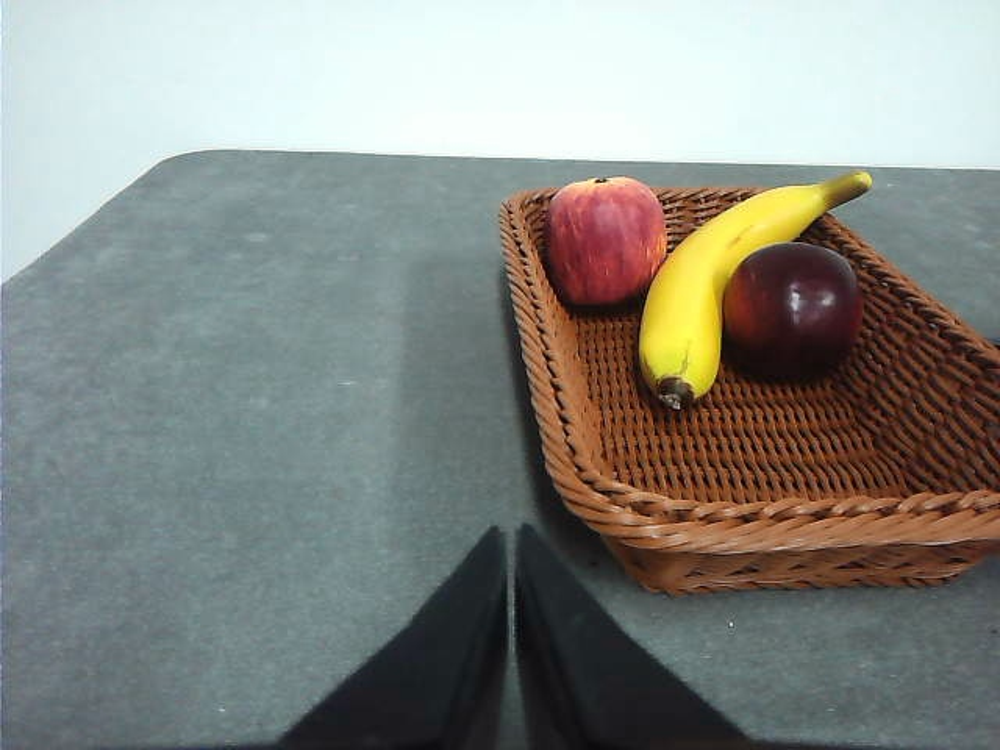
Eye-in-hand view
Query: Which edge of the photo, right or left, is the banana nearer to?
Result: right
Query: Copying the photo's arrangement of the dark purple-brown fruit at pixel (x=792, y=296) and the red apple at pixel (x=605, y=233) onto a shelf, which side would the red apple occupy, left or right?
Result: left
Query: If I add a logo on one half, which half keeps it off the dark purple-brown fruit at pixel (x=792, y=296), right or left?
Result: left
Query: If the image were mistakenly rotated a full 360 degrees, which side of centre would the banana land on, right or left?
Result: right
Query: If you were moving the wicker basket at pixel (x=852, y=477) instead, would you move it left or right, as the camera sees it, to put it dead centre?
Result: left
